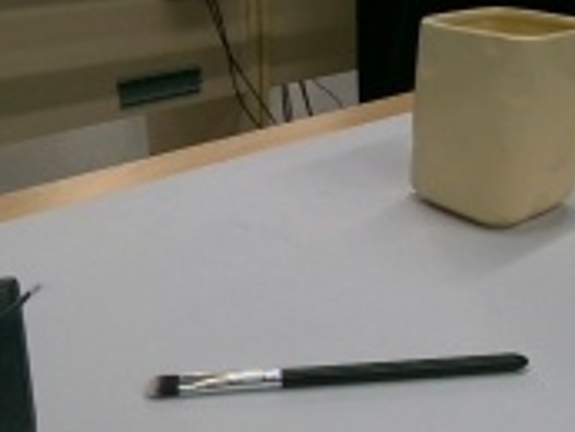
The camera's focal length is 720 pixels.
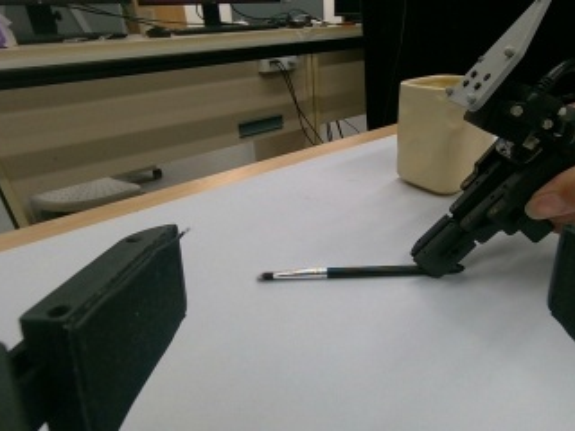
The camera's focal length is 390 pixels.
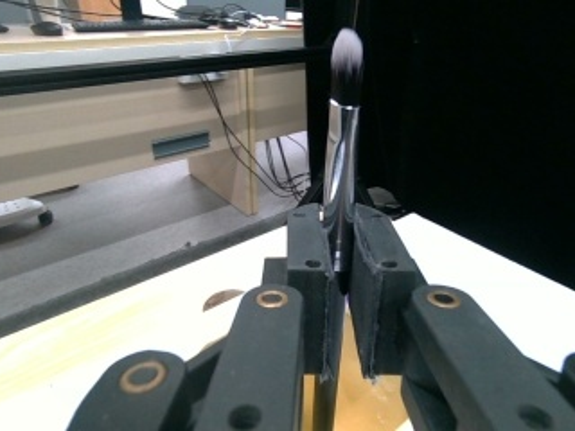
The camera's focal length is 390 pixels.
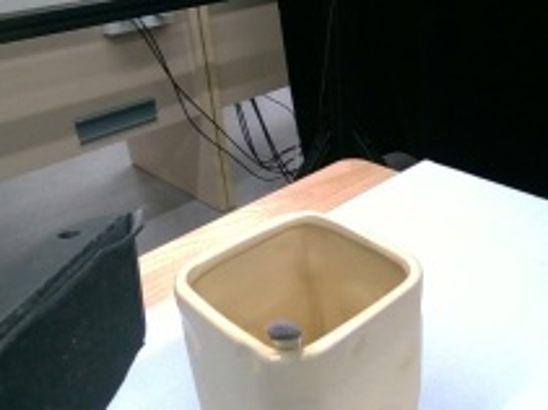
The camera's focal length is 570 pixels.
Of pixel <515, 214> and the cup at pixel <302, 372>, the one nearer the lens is the cup at pixel <302, 372>.
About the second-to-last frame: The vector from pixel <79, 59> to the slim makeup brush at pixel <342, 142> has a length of 47.0 inches.
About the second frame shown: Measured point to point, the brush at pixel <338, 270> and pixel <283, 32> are 55.3 inches apart.
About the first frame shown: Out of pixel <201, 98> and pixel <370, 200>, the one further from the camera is pixel <201, 98>.
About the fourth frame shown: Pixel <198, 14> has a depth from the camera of 59.7 inches.
